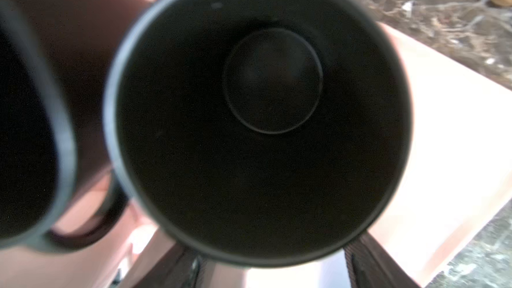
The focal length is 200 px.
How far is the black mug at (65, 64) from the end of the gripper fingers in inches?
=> about 3.6 in
